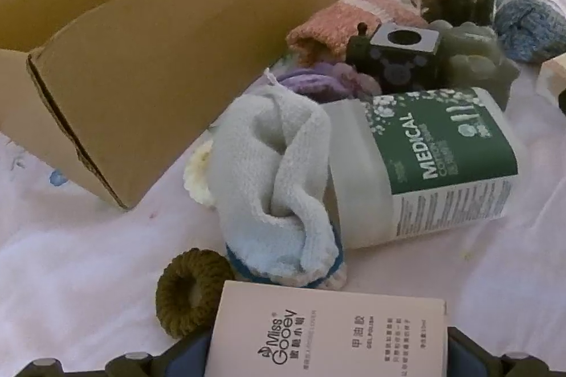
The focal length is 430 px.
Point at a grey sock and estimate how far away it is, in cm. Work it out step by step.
Position in the image: (276, 180)
Edges: (211, 194), (326, 183)
Size in pixels = √((326 - 211)² + (194 - 183)²) = 116 px
Physical size ≈ 4.1 cm
Depth = focal length · physical size / size in pixels = 430 · 4.1 / 116 = 15.2 cm
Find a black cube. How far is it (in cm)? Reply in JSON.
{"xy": [401, 54], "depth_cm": 19.4}
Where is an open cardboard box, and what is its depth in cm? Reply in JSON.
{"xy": [150, 20], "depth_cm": 16.9}
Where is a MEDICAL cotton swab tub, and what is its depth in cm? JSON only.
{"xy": [424, 163], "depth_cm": 15.7}
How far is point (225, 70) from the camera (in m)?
0.234
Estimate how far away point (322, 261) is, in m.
0.153
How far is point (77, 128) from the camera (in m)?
0.163
